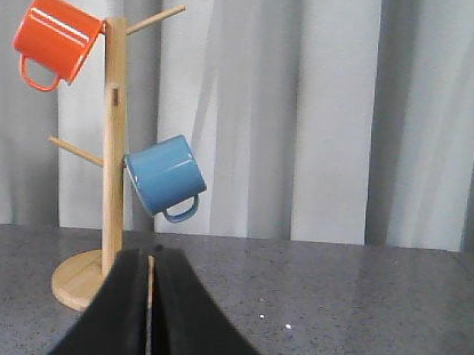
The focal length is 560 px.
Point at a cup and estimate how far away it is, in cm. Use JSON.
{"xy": [163, 171], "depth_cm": 56.4}
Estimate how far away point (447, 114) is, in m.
0.678
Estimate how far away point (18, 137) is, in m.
0.772
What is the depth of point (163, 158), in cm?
57.0
